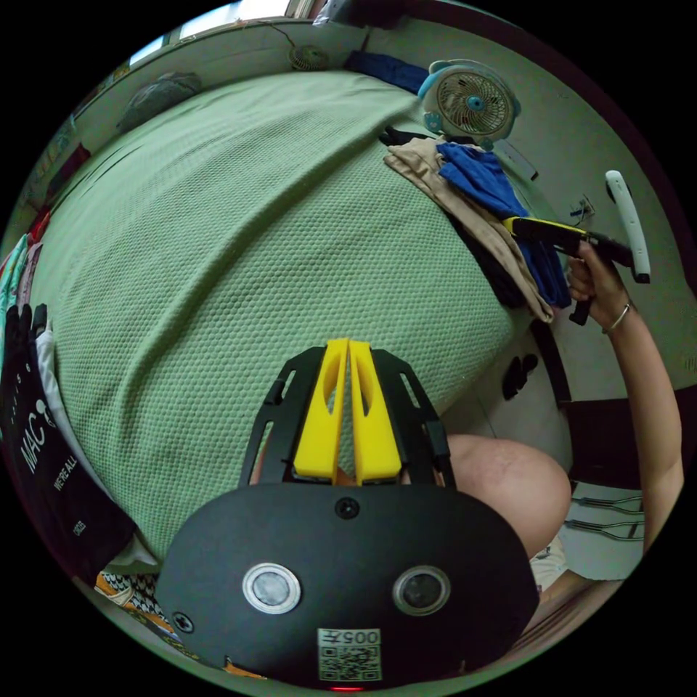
farthest of pixel (389, 293) and pixel (491, 389): pixel (491, 389)
farthest of pixel (302, 526) and pixel (384, 241): pixel (384, 241)
farthest of pixel (237, 313) and pixel (482, 217): pixel (482, 217)
pixel (316, 189) depth (from camera): 234 mm
pixel (389, 293) → pixel (316, 189) length: 189 mm
